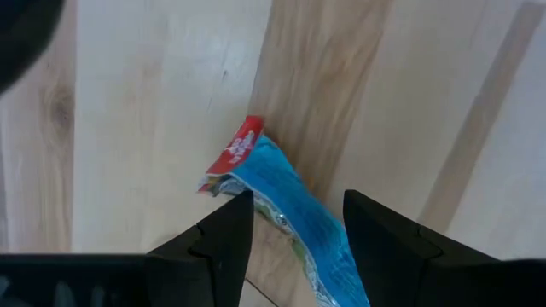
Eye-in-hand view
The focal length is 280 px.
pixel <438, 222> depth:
0.129 m
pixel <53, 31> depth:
0.130 m
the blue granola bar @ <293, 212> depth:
0.117 m
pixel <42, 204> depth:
0.160 m
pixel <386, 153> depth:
0.124 m
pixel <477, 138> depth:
0.117 m
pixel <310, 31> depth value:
0.114 m
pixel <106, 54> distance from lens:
0.129 m
